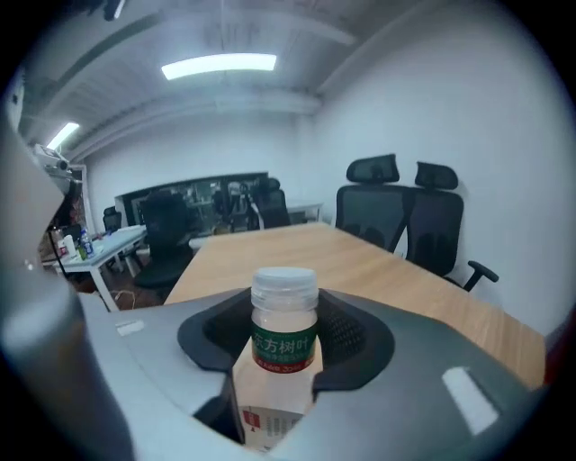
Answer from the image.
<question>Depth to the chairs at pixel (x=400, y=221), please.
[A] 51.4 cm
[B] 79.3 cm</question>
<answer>[A] 51.4 cm</answer>
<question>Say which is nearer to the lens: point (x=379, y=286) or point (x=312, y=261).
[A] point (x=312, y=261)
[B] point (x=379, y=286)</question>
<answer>[B] point (x=379, y=286)</answer>
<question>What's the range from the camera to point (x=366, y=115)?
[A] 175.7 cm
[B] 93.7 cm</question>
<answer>[B] 93.7 cm</answer>
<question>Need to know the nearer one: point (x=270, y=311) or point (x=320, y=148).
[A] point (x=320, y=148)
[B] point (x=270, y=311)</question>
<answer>[B] point (x=270, y=311)</answer>
